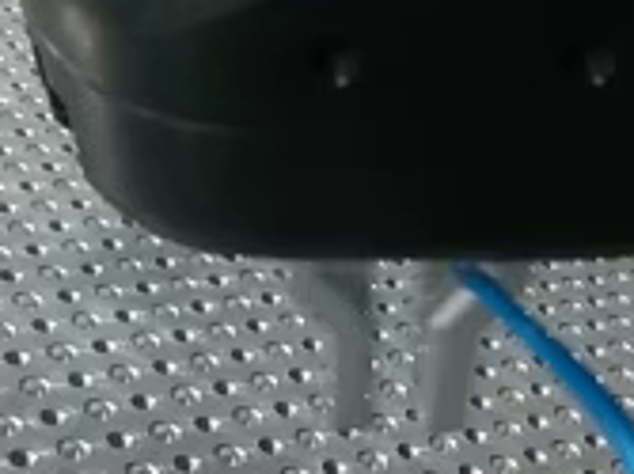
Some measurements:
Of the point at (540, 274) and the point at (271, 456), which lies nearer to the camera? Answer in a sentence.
Between the point at (540, 274) and the point at (271, 456), the lens is nearest to the point at (271, 456).

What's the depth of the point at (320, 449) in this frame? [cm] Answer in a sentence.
Seen from the camera, the point at (320, 449) lies at a depth of 34.3 cm.

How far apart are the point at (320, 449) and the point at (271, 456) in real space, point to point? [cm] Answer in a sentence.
The distance from the point at (320, 449) to the point at (271, 456) is 1.7 cm.

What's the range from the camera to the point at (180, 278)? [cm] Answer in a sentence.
The point at (180, 278) appears at a camera distance of 40.7 cm.

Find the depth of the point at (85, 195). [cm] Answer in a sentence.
Measured from the camera, the point at (85, 195) is 44.0 cm away.

